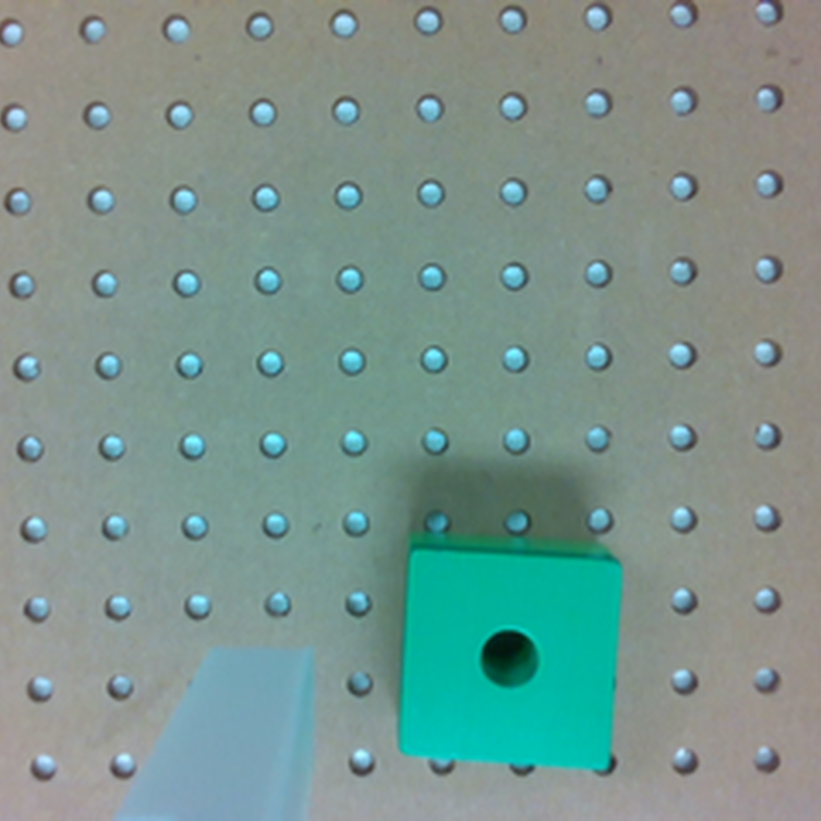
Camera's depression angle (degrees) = 86 degrees
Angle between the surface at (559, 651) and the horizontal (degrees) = 1 degree
